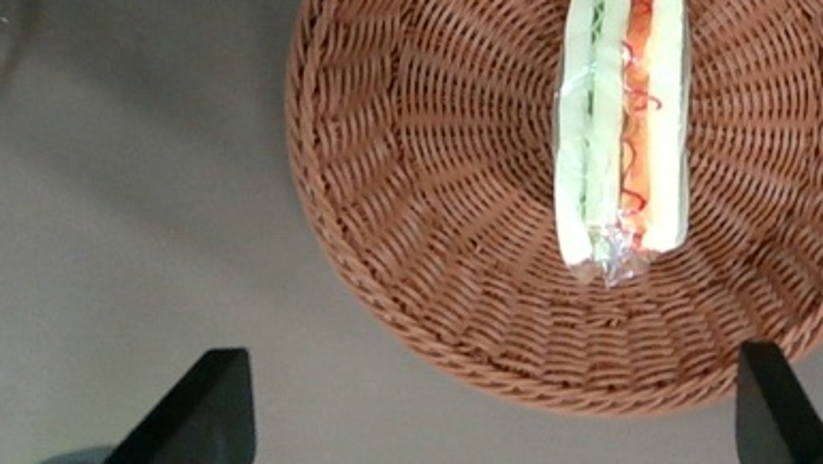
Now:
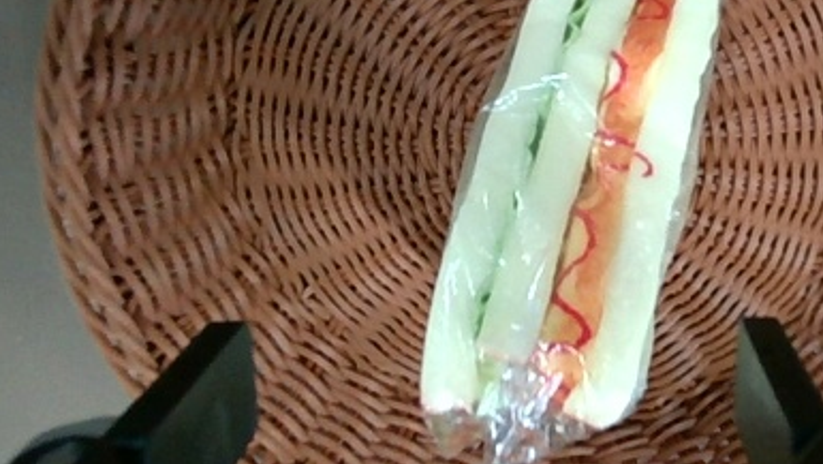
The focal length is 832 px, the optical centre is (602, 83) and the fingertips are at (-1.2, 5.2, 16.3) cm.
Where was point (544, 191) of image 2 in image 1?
[601, 133]
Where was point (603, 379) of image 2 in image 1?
[658, 223]
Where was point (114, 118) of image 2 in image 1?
[336, 164]
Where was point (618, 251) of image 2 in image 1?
[651, 153]
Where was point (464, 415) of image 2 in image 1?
[589, 262]
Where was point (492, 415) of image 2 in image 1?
[603, 258]
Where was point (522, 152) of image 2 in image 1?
[584, 115]
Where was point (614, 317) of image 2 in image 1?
[657, 188]
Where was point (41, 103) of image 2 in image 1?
[295, 165]
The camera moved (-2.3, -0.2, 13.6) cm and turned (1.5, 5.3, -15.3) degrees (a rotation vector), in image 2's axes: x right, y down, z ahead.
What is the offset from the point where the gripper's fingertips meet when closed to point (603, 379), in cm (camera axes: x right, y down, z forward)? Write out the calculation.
Same point in image 1: (658, 223)
Lens distortion: small
Corrected for the turn = (658, 223) rotated by (-1.5, -5.3, 15.3) degrees = (540, 245)
Disparity in y = 245 - 379 = -134 px
Pixels from centre = 245 - 83 = 162 px
Depth = (focal length × move down - pixels from centre × move ahead) / disparity = (832 × (-0.2) - 162 × 13.6) / (-134) = (-166.4 - 2203.2) / (-134) = -2369.6 / (-134) = 17.7 cm
Right of the camera = (x - centre x) × depth / focal length = (603 - 602) × 17.7 / 832 = 0.0 cm
Down from the camera = (y - centre y) × depth / focal length = (379 - 83) × 17.7 / 832 = 6.3 cm
From the fingertips = (right, down, depth) - fingertips = (0.0, 6.3, 17.7) - (-1.2, 5.2, 16.3) = (1.2, 1.1, 1.4) cm
Between the fingers? maybe
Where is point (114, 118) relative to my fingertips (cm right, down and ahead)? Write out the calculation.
Same point in image 1: (336, 164)
Lens distortion: small
Corrected for the turn = (336, 164) rotated by (-1.5, -5.3, 15.3) degrees = (233, 103)
Disparity in x = 233 - 114 = 119 px
Pixels from centre = 233 - 602 = -369 px
Depth = (focal length × move right - pixels from centre × move ahead) / disparity = (832 × (-2.3) - (-369) × 13.6) / 119 = (-1913.6 - (-5018.4)) / 119 = 3104.8 / 119 = 26.1 cm
Right of the camera ≈ -15.5 cm
Down from the camera ≈ 1.1 cm
From the fingertips = (right, down, depth) - fingertips = (-15.5, 1.1, 26.1) - (-1.2, 5.2, 16.3) = (-14.3, -4.1, 9.8) cm
Between the fingers? no
